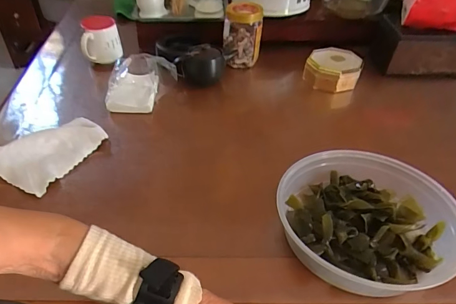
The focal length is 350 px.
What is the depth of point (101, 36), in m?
0.808
